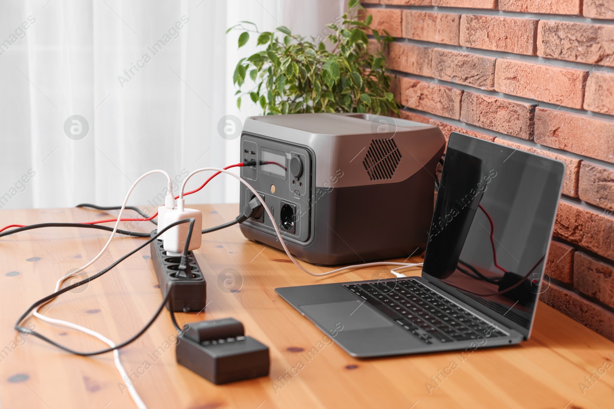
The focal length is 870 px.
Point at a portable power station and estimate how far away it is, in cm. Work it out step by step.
Position in the image: (341, 184)
Edges: (242, 175), (433, 192)
Apparent size = √((433 − 242)² + (192 − 175)²) = 192 px
Real size ≈ 25.9 cm
Depth = focal length × real size / apparent size = 870 × 25.9 / 192 = 117.4 cm
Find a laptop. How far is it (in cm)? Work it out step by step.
Position in the image: (454, 262)
Edges: (349, 353), (562, 171)
Apparent size = √((562 − 349)² + (353 − 171)²) = 280 px
Real size ≈ 32.2 cm
Depth = focal length × real size / apparent size = 870 × 32.2 / 280 = 100.1 cm
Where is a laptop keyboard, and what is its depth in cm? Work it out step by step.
Position in the image: (423, 311)
Edges: (344, 284), (505, 335)
Apparent size = √((505 − 344)² + (335 − 284)²) = 169 px
Real size ≈ 19.4 cm
Depth = focal length × real size / apparent size = 870 × 19.4 / 169 = 99.9 cm
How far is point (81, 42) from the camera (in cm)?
159.2
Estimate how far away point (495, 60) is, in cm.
118.1
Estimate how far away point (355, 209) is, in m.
1.157
